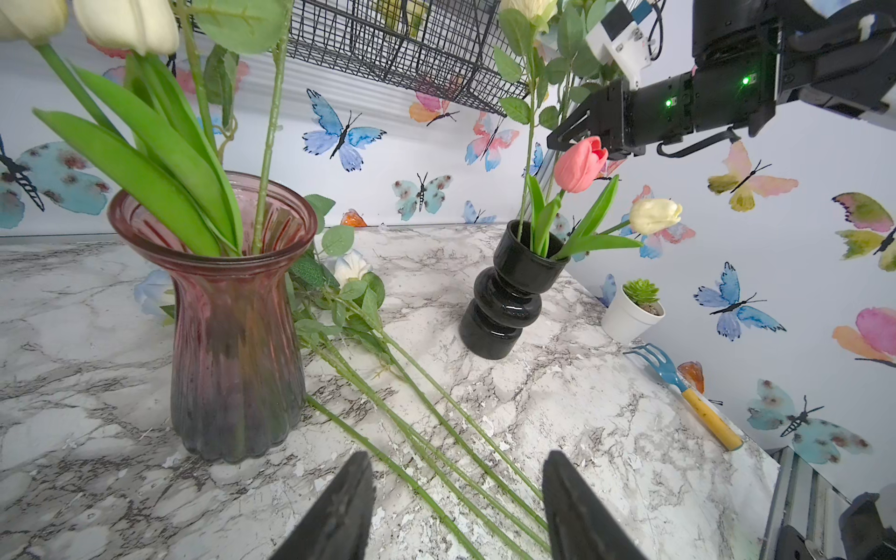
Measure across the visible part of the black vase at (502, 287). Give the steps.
Actual size ≈ 9.8 cm
Edges: (479, 274), (540, 310)
Size in the image = √((540 − 479)² + (310 − 274)²) = 71 px
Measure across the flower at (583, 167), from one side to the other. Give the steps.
Actual size ≈ 3.1 cm
Edges: (569, 149), (593, 180)
Size in the image = √((593 − 569)² + (180 − 149)²) = 39 px
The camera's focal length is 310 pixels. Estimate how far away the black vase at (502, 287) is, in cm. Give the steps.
Depth = focal length × actual size / size in the image = 310 × 9.8 / 71 = 42.8 cm
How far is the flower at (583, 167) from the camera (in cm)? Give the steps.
Depth = focal length × actual size / size in the image = 310 × 3.1 / 39 = 24.6 cm
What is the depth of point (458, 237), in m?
0.732
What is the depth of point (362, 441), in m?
0.325
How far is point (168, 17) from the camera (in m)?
0.134
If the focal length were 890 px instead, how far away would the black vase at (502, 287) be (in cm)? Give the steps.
Depth = focal length × actual size / size in the image = 890 × 9.8 / 71 = 122.8 cm
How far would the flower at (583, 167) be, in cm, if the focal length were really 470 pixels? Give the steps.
Depth = focal length × actual size / size in the image = 470 × 3.1 / 39 = 37.4 cm
